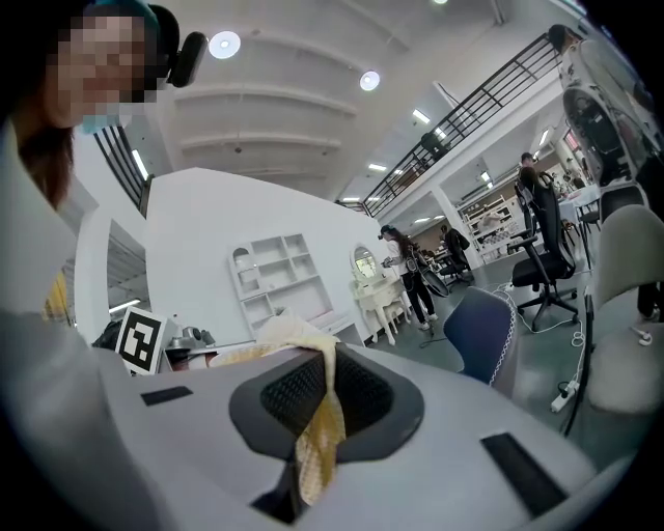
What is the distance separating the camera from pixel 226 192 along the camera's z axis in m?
1.876

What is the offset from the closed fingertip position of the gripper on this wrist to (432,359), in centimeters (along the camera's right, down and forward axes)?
(93.3, 83.2, 110.1)

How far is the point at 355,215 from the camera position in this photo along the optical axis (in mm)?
2906

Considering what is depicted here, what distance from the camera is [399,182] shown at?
4369 mm

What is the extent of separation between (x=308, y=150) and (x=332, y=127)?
1159 mm

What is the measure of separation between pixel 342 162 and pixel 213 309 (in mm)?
6381

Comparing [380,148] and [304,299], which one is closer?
[304,299]

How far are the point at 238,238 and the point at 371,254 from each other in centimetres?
209.6

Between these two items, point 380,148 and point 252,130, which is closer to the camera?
point 252,130

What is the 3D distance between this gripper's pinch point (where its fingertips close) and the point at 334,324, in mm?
1464

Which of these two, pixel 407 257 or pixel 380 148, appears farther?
pixel 380 148

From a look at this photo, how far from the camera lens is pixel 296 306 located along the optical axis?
185.5cm

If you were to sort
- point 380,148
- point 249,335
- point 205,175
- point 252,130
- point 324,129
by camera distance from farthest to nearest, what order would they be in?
point 380,148 > point 324,129 > point 252,130 > point 205,175 > point 249,335

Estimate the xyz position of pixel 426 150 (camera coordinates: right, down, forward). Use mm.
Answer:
(2621, -3249, 3447)

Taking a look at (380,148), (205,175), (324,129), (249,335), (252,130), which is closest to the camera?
(249,335)

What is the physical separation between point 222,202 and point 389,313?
2838 mm

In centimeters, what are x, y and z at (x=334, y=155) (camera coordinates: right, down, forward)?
(2.2, -423.4, 525.1)

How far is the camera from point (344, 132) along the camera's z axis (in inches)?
179.30

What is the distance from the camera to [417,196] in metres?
3.760

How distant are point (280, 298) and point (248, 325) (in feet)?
1.606

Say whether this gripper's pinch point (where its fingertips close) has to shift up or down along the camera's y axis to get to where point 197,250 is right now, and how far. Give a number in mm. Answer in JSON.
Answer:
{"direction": "up", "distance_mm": 229}

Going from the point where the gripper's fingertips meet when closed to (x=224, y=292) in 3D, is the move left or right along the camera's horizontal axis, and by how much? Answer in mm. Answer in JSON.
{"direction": "left", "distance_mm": 1172}

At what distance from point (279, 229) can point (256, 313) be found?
115.0cm

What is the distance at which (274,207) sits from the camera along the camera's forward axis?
2157 mm

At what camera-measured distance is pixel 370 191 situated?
294.93 inches

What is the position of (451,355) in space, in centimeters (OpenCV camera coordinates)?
(106.5, 81.1, 110.4)

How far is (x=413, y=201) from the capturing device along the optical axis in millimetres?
3917
